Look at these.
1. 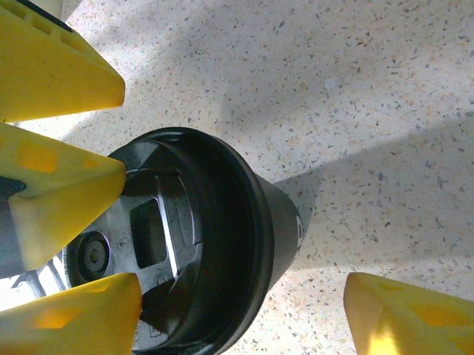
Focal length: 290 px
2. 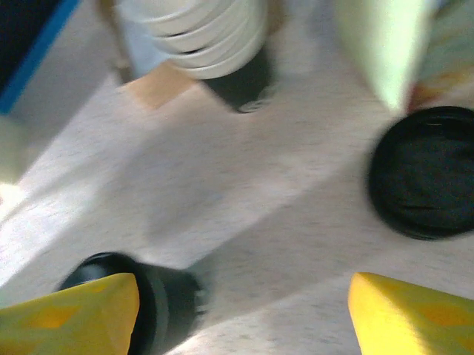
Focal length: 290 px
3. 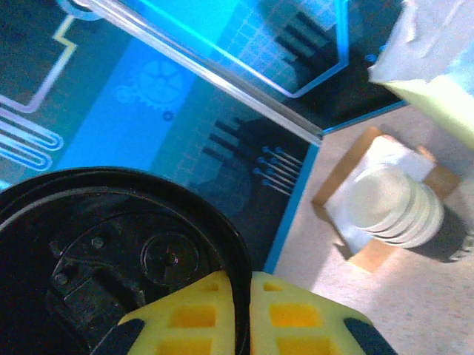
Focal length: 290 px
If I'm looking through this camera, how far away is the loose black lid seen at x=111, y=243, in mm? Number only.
98
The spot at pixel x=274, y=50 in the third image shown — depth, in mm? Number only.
679
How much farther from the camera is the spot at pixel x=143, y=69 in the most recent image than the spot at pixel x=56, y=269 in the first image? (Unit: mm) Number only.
476
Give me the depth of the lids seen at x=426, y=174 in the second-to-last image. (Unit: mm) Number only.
220
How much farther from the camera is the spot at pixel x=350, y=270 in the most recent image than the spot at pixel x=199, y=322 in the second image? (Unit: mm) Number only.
265
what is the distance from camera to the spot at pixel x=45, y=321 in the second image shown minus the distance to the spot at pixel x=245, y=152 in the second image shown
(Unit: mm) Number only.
-246
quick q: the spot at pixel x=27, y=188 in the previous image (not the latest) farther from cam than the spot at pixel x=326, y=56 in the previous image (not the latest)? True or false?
true
